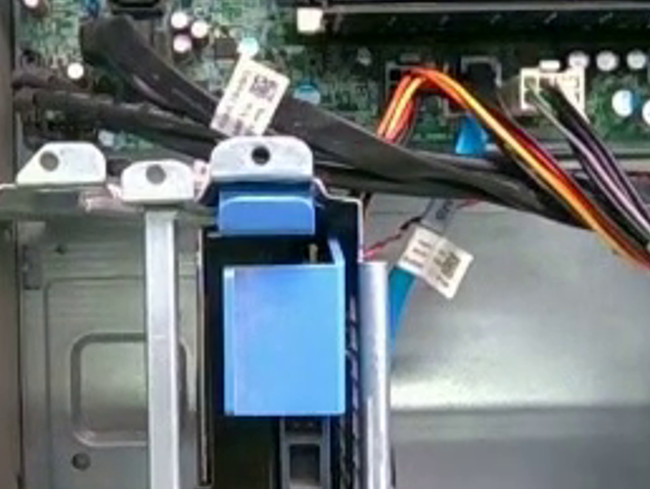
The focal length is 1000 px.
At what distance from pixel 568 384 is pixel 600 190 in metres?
0.094

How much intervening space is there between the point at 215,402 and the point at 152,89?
0.108 metres

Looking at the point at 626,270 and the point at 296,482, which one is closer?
the point at 296,482

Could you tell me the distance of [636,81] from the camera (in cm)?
31.6

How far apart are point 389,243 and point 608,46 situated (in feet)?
0.327

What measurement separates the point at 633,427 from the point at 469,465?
5.6cm

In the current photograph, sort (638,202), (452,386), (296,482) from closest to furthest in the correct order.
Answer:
1. (296,482)
2. (638,202)
3. (452,386)

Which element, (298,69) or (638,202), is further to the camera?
(298,69)

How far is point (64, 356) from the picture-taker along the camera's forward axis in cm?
32.3

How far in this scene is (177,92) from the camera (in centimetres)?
24.9

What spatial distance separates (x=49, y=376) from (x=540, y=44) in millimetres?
189

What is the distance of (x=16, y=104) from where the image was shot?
284 millimetres

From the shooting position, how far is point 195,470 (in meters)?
0.178

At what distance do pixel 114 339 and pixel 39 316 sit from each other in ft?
0.085

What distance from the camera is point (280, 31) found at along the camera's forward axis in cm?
31.1

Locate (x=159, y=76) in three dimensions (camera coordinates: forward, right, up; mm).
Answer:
(250, -42, 42)

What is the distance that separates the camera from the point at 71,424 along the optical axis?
1.059 ft

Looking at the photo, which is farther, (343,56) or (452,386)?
(452,386)

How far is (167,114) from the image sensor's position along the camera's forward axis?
256mm

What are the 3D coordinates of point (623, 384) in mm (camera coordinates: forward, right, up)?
(337, 99, -47)

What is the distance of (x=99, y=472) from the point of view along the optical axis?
1.060ft

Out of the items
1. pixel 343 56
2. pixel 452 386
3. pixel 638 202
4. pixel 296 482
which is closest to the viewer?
pixel 296 482

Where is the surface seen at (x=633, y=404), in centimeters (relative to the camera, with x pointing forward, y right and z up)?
(33.7, 10.3, -5.4)
